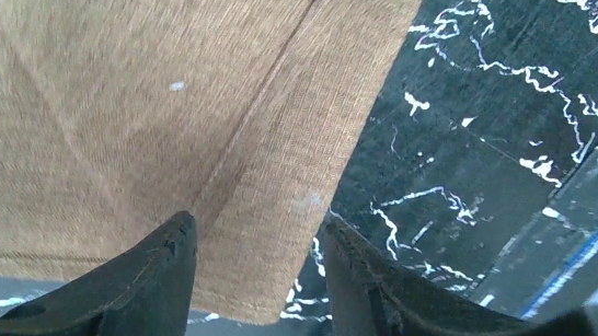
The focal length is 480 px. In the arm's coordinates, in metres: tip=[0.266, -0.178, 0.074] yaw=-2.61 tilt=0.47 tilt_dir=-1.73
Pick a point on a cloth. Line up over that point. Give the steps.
Cloth: pixel (101, 61)
Where the gripper would land: (222, 152)
Error right in the image ≈ -0.040 m
Error up in the image ≈ 0.040 m
Image right, in the arm's axes = (cos(yaw), sin(yaw)) = (cos(-2.61), sin(-2.61)) = (-0.862, -0.507)
Image up, in the arm's axes = (-sin(yaw), cos(yaw)) = (0.507, -0.862)
Move = error right × image right + error up × image up = -0.040 × (-0.862, -0.507) + 0.040 × (0.507, -0.862) = (0.055, -0.014) m
Goal = tip + move = (0.266, -0.178) + (0.055, -0.014) = (0.321, -0.192) m
Length of the move = √(0.055² + (-0.014)²) = 0.057 m
Already lined up (within 0.02 m)? 0.057 ≥ 0.02, so no
